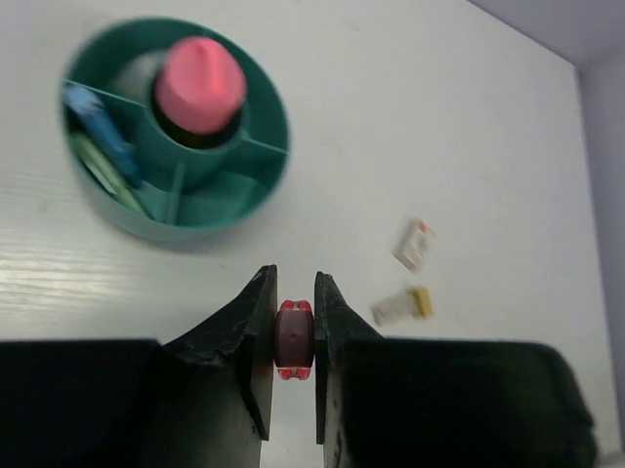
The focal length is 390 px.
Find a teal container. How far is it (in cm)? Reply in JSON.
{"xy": [196, 192], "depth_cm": 31.8}
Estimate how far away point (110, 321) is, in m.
0.29
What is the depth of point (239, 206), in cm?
32.7
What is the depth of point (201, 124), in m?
0.22
